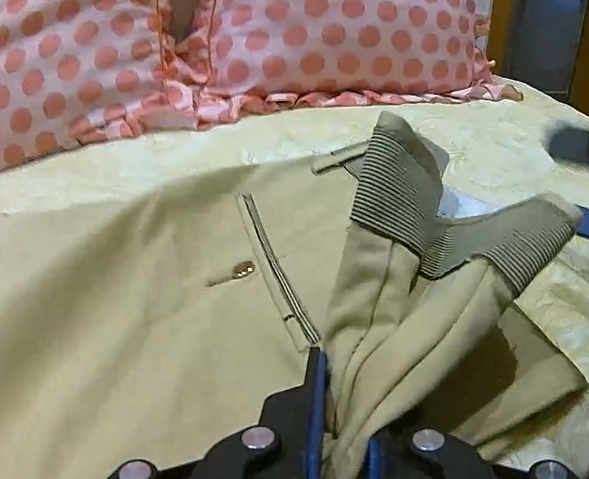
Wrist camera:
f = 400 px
Hey, which is nearer the camera, the spot at pixel (356, 183) or the polka-dot pillows at (40, 34)? Answer in JSON.
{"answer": "spot at pixel (356, 183)"}

The polka-dot pillows at (40, 34) to the spot at pixel (202, 161), how far, in centimeters? Answer in JSON.
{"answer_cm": 26.9}

Estimate depth: the spot at pixel (118, 305). Give it in centimeters. Answer in JSON.
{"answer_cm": 17.9}

Quick one: depth of the bed at (477, 132), in centimeters? Answer in JSON.
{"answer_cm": 39.3}

Need depth of the spot at pixel (469, 30) from the camera. Give it in centimeters. Answer in JSON.
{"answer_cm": 48.1}

Based on this photo, what's the distance between the bed at (477, 132) and the spot at pixel (356, 183), in centimeters? Answer in JSON.
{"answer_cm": 23.1}

depth from camera for the spot at pixel (229, 126)
Give it in centimeters. Answer in JSON.
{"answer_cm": 40.7}

